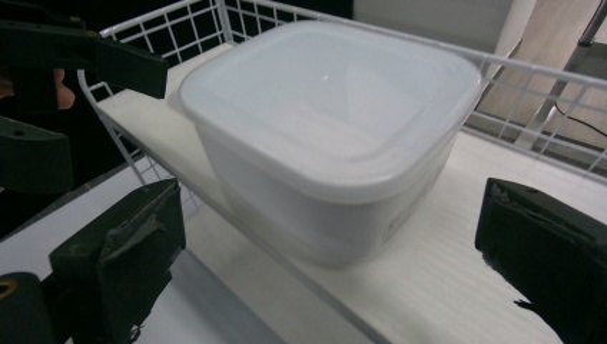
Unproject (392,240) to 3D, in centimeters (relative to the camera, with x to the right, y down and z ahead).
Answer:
(4.6, 3.4, 15.9)

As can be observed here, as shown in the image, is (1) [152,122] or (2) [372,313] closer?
(2) [372,313]

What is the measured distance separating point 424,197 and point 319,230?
7.0 centimetres

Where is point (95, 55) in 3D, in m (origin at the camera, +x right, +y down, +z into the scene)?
(-0.117, -0.066, 0.174)

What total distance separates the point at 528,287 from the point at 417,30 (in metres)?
1.796

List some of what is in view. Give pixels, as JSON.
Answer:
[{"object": "container", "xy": [329, 122]}]

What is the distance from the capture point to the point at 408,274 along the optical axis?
0.145 metres

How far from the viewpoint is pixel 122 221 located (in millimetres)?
64

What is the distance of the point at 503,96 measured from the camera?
1642 millimetres

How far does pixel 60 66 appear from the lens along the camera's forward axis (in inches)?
6.46

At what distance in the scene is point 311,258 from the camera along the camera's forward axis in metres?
0.154

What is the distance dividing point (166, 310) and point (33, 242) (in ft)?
0.761

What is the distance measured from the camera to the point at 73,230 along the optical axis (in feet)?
1.404

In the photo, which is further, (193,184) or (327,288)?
(193,184)

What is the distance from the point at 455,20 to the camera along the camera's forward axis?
146.5 cm

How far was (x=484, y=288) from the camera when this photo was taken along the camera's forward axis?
0.455 feet

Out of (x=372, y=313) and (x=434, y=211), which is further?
(x=434, y=211)

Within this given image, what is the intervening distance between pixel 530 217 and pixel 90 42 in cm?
21.2
